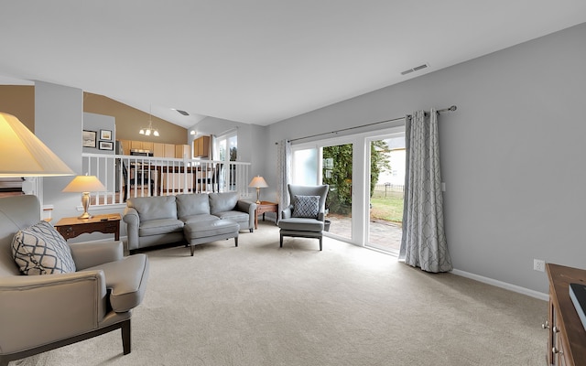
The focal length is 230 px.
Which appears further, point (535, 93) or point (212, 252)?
point (212, 252)

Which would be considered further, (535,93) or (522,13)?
(535,93)

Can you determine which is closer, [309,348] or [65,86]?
[309,348]

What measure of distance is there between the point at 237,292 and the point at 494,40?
3.62 m

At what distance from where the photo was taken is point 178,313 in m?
1.99

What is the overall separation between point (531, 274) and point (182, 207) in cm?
484

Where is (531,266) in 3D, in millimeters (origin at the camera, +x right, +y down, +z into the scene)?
(2396, 842, 2324)

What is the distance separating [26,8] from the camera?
1.93m

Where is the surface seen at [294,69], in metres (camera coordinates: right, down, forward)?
(0.02, -1.46, 2.98)

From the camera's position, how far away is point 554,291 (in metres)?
1.15

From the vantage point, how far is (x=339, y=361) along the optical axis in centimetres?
148

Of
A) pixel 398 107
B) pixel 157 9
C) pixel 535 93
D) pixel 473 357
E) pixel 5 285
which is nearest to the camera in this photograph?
pixel 5 285

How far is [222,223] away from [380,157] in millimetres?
2784

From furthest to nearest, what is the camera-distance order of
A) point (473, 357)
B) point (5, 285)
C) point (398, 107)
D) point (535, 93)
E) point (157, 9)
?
point (398, 107) → point (535, 93) → point (157, 9) → point (473, 357) → point (5, 285)

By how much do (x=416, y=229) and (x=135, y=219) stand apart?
12.9 ft

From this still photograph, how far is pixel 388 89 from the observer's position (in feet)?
11.4

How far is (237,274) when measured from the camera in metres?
2.81

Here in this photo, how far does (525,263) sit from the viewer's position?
2.36 meters

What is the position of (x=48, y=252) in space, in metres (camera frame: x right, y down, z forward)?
(-1.50, 0.43, 1.42)

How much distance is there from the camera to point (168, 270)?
290 centimetres

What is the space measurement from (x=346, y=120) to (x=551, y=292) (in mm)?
3397

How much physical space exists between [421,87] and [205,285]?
3639 millimetres

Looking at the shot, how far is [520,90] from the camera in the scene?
2.37 meters
